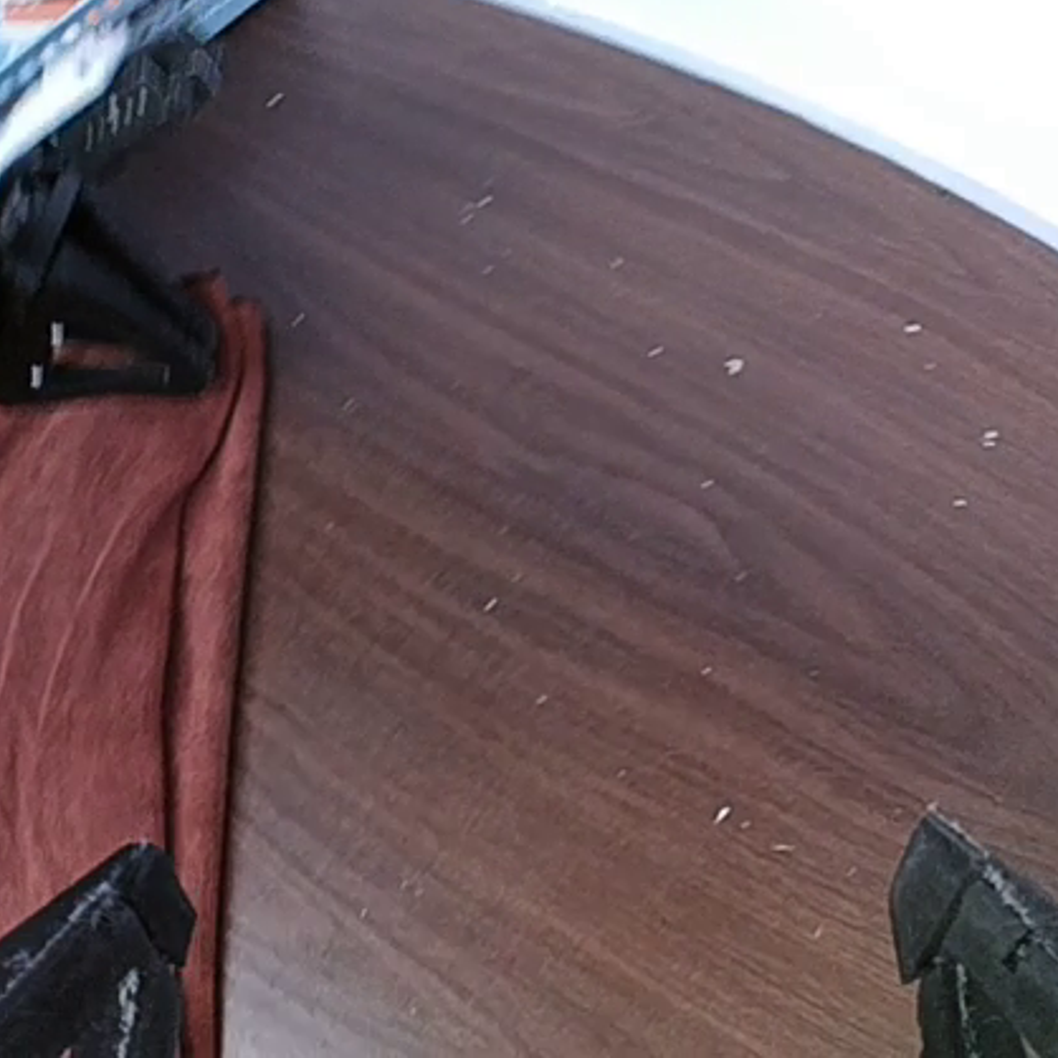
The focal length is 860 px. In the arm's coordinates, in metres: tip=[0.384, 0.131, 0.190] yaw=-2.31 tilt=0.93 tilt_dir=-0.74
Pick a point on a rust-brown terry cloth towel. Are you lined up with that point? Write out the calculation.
Rust-brown terry cloth towel: pixel (59, 697)
Spot straight below the gripper: (545, 898)
Error right in the image ≈ -0.177 m
Error up in the image ≈ 0.059 m
Image right, in the arm's axes = (cos(yaw), sin(yaw)) = (cos(-2.31), sin(-2.31)) = (-0.674, -0.739)
Image up, in the arm's axes = (-sin(yaw), cos(yaw)) = (0.739, -0.674)
Move = error right × image right + error up × image up = -0.177 × (-0.674, -0.739) + 0.059 × (0.739, -0.674) = (0.163, 0.091) m
Target = tip + move = (0.384, 0.131) + (0.163, 0.091) = (0.547, 0.222) m
Length of the move = √(0.163² + 0.091²) = 0.187 m
Lined up (within 0.02 m)? 0.187 ≥ 0.02, so no
